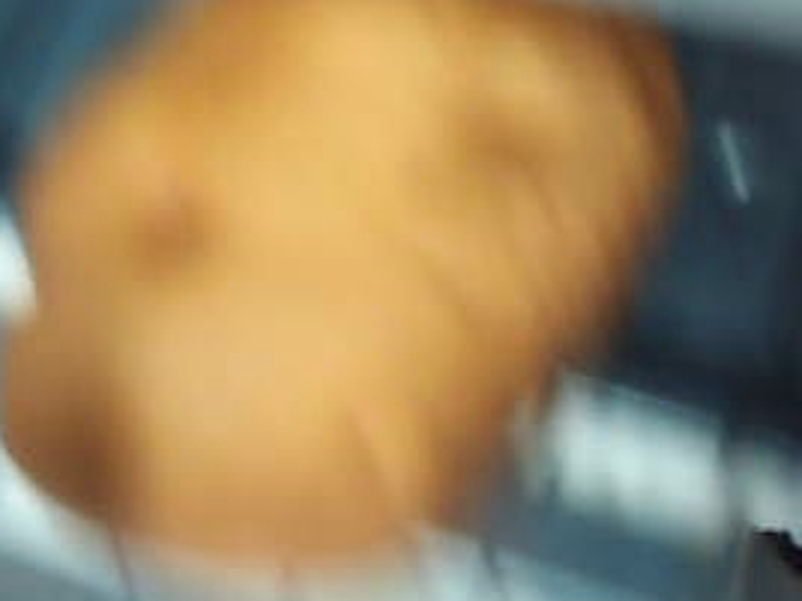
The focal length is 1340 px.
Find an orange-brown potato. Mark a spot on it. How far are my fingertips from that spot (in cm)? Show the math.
Where the fingertips would meet: pixel (298, 560), depth ≈ 13.4 cm
Orange-brown potato: pixel (330, 222), depth ≈ 12.4 cm
Ahead = object depth − fingertip depth = 12.4 − 13.4 = -1.0 cm
Right of the fingertips ≈ 0.3 cm
Down from the fingertips ≈ -3.3 cm
Total distance = √(ahead² + right² + down²) = √((-1.0)² + 0.3² + (-3.3)²) = 3.5 cm
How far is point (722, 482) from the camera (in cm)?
18.5
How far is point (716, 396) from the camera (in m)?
0.226
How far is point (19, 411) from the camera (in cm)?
14.5
